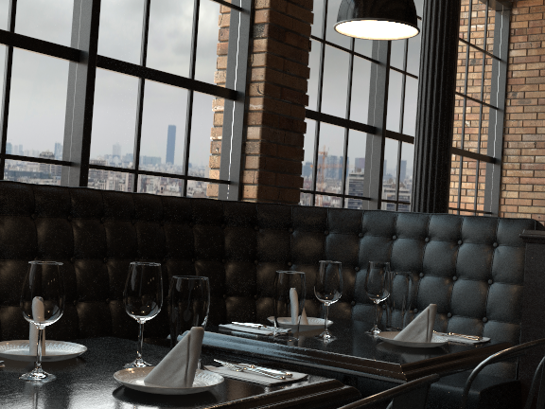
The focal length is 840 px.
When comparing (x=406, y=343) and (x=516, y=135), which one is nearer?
(x=406, y=343)

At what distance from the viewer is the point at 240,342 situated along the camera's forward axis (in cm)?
256

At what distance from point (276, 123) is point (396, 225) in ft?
4.41

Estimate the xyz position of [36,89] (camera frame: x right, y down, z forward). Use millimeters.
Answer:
(-1119, -546, 4027)

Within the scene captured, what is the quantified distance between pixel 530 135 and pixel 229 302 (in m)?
5.19

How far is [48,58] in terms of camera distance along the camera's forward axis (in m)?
4.08

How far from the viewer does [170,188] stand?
478cm

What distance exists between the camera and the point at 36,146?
159 inches

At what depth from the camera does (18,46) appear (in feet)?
12.8

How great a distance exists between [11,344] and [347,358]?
89 cm

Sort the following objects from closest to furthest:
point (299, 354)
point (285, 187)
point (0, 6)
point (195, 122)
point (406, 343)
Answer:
point (299, 354) → point (406, 343) → point (0, 6) → point (195, 122) → point (285, 187)

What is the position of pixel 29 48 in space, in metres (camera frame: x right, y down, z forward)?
(-1.13, -0.73, 3.97)

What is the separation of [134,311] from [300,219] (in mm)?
2389

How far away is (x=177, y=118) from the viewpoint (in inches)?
189

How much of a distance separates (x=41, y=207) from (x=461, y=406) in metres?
1.90

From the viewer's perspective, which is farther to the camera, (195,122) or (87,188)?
(195,122)

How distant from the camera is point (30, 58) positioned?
400 centimetres

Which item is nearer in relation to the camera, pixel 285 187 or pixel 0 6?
pixel 0 6

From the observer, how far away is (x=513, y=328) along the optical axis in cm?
370

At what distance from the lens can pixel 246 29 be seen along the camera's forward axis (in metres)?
5.16

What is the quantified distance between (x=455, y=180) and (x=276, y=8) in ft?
10.8

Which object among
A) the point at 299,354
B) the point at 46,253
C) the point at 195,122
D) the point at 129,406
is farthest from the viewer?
the point at 195,122

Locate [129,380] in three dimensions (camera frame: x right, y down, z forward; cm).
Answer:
(-31, 37, 181)
